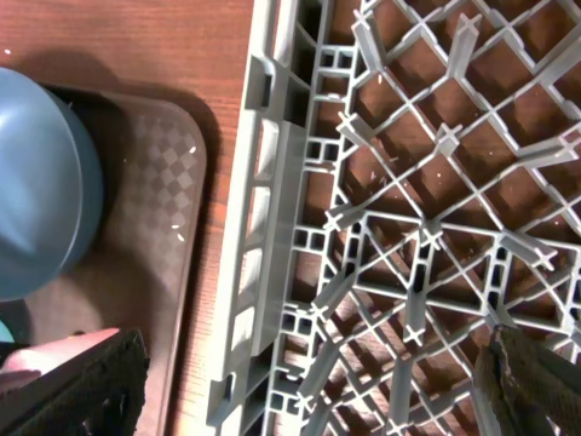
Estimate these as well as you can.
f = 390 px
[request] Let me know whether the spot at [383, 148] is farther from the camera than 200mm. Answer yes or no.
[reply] yes
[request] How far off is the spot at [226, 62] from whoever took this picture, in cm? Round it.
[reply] 33
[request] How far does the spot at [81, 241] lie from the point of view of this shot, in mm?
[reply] 338
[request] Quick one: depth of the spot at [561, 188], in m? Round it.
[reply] 0.25
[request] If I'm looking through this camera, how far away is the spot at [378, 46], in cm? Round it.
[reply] 24
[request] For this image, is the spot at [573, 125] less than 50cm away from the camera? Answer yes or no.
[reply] yes
